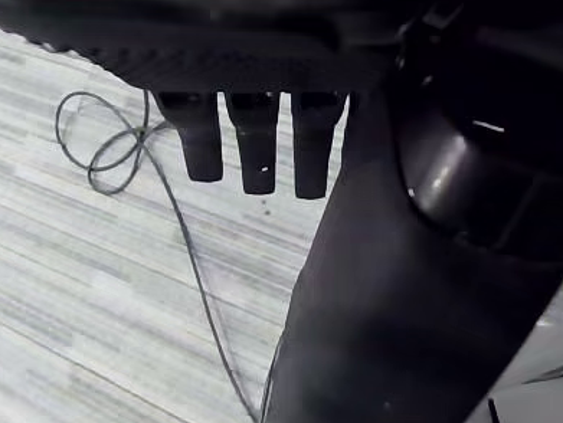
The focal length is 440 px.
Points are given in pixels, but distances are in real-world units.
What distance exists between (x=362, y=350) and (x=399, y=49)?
0.056 metres

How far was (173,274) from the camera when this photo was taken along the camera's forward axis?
682mm

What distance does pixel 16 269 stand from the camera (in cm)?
78.1

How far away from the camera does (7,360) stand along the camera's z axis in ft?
2.518

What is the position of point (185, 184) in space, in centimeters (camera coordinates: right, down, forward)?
(-14.7, -4.0, 69.3)

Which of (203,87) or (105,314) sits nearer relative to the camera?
(203,87)

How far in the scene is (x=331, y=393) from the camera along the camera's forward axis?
0.098 m

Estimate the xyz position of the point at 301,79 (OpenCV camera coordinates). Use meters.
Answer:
(0.003, -0.021, 0.069)

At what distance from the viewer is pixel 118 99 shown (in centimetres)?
75.1

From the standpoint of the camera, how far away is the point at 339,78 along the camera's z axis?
0.222 feet

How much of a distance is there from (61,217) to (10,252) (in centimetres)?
11.6

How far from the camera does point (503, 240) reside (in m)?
0.058

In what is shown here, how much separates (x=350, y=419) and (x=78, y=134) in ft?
2.544

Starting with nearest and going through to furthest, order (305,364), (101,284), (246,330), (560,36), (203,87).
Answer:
(560,36) < (203,87) < (305,364) < (246,330) < (101,284)

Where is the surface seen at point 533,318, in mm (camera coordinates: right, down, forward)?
(40, 17, 66)

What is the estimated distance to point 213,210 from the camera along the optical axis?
672 millimetres

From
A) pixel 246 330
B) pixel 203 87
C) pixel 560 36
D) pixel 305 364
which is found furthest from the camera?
pixel 246 330

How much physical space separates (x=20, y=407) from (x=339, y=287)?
85.4 centimetres

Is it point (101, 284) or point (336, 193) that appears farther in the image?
point (101, 284)

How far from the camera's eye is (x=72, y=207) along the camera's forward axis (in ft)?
2.483

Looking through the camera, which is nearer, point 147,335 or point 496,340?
point 496,340

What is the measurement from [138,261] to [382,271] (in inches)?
26.75
